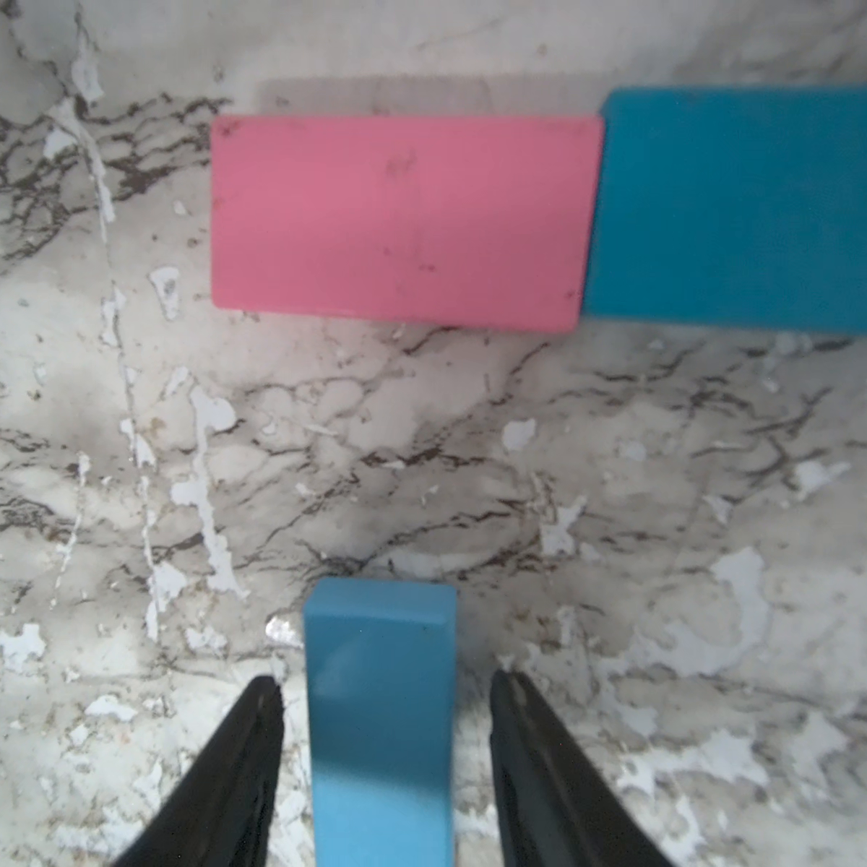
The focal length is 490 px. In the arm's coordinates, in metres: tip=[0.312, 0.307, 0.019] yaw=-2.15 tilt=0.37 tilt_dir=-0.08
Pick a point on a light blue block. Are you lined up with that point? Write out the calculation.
Light blue block: at (381, 720)
Going straight down, the gripper lands at: (378, 707)
Error right in the picture ≈ 0.001 m
Error up in the picture ≈ 0.001 m
Picture right, in the arm's axes = (cos(yaw), sin(yaw)) = (cos(-2.15), sin(-2.15)) = (-0.547, -0.837)
Picture up, in the arm's axes = (-sin(yaw), cos(yaw)) = (0.837, -0.547)
Move = error right × picture right + error up × picture up = 0.001 × (-0.547, -0.837) + 0.001 × (0.837, -0.547) = (0.000, -0.001) m
Goal = tip + move = (0.312, 0.307) + (0.000, -0.001) = (0.312, 0.306) m
Length of the move = √(0.000² + (-0.001)²) = 0.001 m
Lined up (within 0.02 m)? 0.001 < 0.02, so yes
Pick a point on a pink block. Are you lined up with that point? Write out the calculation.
Pink block: at (402, 222)
Going straight down, the gripper lands at: (378, 707)
Error right in the picture ≈ 0.004 m
Error up in the picture ≈ 0.083 m
Picture right, in the arm's axes = (cos(yaw), sin(yaw)) = (cos(-2.15), sin(-2.15)) = (-0.547, -0.837)
Picture up, in the arm's axes = (-sin(yaw), cos(yaw)) = (0.837, -0.547)
Move = error right × picture right + error up × picture up = 0.004 × (-0.547, -0.837) + 0.083 × (0.837, -0.547) = (0.067, -0.049) m
Goal = tip + move = (0.312, 0.307) + (0.067, -0.049) = (0.379, 0.258) m
Length of the move = √(0.067² + (-0.049)²) = 0.083 m
Lined up (within 0.02 m)? 0.083 ≥ 0.02, so no
